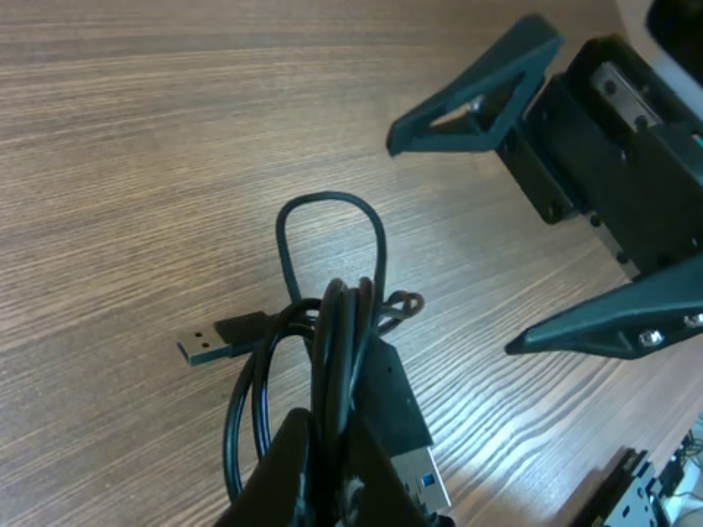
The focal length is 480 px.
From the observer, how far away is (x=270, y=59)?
1.199ft

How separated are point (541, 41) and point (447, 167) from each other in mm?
269

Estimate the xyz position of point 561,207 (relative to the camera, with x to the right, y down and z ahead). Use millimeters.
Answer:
(98, -26, 225)

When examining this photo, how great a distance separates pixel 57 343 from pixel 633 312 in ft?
0.89

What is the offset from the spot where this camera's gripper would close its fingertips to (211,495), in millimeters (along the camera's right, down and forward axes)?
(-80, 107, 188)

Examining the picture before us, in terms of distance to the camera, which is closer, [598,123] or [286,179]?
[598,123]

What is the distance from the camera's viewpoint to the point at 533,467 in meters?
0.45

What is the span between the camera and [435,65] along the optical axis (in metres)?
0.48

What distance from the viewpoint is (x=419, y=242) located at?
42.1cm

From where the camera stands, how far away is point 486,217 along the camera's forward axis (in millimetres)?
480

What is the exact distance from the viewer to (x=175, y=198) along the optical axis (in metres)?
0.30

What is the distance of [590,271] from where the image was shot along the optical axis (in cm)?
57.2

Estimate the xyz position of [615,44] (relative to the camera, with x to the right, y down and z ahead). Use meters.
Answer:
(0.108, -0.090, 0.198)

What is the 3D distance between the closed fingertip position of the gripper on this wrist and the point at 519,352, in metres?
0.09

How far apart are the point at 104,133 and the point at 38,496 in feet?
0.68

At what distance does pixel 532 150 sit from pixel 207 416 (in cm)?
23.8

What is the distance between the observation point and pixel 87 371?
257 millimetres

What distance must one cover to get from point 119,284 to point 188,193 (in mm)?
74

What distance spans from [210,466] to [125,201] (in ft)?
0.56

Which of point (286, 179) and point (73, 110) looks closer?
point (73, 110)

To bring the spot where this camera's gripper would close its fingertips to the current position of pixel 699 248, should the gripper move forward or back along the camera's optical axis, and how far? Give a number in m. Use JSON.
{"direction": "forward", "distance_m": 0.080}

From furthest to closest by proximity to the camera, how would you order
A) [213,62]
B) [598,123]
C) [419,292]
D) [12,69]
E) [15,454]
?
[419,292] → [213,62] → [12,69] → [15,454] → [598,123]

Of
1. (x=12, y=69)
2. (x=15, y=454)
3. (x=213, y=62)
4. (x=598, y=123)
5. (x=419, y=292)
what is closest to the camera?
(x=598, y=123)

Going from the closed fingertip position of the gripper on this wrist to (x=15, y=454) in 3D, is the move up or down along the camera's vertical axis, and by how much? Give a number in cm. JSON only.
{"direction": "down", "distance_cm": 6.3}

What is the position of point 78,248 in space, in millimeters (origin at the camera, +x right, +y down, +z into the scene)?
(-157, -9, 265)

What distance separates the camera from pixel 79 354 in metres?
0.26

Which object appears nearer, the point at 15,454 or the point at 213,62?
the point at 15,454
